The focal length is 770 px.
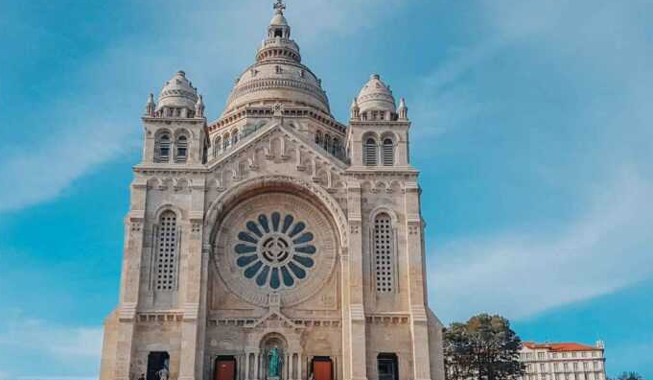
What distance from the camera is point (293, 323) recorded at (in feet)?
121

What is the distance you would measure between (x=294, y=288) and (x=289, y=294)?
0.48 meters

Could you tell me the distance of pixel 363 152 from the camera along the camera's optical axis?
40.9m

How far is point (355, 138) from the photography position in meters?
40.9

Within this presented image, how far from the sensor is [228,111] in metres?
50.6

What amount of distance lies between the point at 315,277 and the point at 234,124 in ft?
48.2

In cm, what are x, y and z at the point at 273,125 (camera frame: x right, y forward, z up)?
(-279, 4060, 341)

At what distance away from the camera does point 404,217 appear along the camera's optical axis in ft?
129

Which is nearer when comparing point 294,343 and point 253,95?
point 294,343

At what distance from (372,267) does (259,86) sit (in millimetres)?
17439

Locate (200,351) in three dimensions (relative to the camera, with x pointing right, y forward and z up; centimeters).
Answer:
(-590, 3559, -758)

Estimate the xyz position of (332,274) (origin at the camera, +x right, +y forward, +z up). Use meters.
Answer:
(0.28, 38.69, -4.28)

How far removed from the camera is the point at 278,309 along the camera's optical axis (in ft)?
122

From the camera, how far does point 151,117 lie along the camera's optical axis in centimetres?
4008

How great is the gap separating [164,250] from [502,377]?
96.9 ft

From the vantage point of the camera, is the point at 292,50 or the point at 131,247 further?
the point at 292,50

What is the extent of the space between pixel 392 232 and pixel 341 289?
3884 mm

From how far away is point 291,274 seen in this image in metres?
38.8

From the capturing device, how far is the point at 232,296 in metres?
38.0

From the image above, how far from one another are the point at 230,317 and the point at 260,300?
5.55ft
